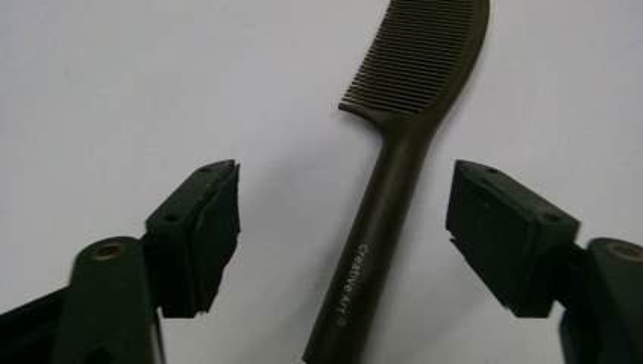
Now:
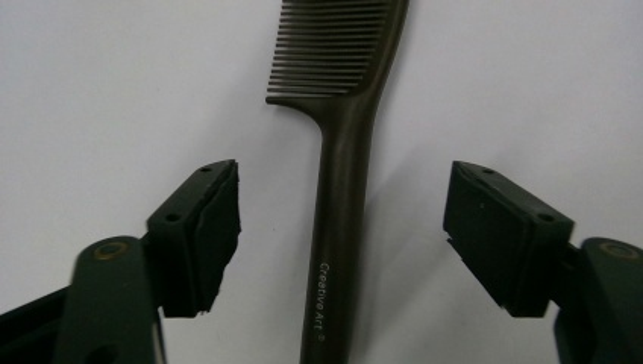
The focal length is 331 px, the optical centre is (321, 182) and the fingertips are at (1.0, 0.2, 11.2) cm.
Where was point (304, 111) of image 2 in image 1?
[370, 121]
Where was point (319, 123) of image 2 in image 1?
[382, 133]
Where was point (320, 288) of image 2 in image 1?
[353, 270]
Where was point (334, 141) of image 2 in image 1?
[392, 150]
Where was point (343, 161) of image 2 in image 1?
[397, 167]
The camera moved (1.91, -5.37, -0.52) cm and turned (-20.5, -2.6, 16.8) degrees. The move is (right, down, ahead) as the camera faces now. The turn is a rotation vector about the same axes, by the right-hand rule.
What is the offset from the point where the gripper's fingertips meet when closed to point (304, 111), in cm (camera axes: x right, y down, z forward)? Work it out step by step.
Same point in image 1: (370, 121)
Lens distortion: small
Corrected for the turn = (370, 121) rotated by (20.5, 2.6, -16.8) degrees = (352, -33)
Parallax in y = -33 − 111 = -144 px
Pixels from centre = -33 − 182 = -215 px
Depth = (focal length × move down − pixels from centre × move ahead) / parallax = (331 × (-5.37) − (-215) × (-0.52)) / (-144) = (-1777.47 − 111.8) / (-144) = -1889.27 / (-144) = 13.1 cm
Right of the camera = (x − centre x) × depth / focal length = (304 − 321) × 13.1 / 331 = -0.7 cm
Down from the camera = (y − centre y) × depth / focal length = (111 − 182) × 13.1 / 331 = -2.8 cm
Offset = (right, down, depth) − fingertips = (-0.7, -2.8, 13.1) − (1.0, 0.2, 11.2) = (-1.7, -3.0, 1.9) cm
Between the fingers? no
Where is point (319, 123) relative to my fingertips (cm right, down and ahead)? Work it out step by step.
Same point in image 1: (382, 133)
Lens distortion: small
Corrected for the turn = (382, 133) rotated by (20.5, 2.6, -16.8) degrees = (369, -22)
Parallax in y = -22 − 123 = -145 px
Pixels from centre = -22 − 182 = -204 px
Depth = (focal length × move down − pixels from centre × move ahead) / parallax = (331 × (-5.37) − (-204) × (-0.52)) / (-145) = (-1777.47 − 106.08) / (-145) = -1883.55 / (-145) = 13.0 cm
Right of the camera = (x − centre x) × depth / focal length = (319 − 321) × 13.0 / 331 = -0.1 cm
Down from the camera = (y − centre y) × depth / focal length = (123 − 182) × 13.0 / 331 = -2.3 cm
Offset = (right, down, depth) − fingertips = (-0.1, -2.3, 13.0) − (1.0, 0.2, 11.2) = (-1.1, -2.5, 1.8) cm
Between the fingers? no
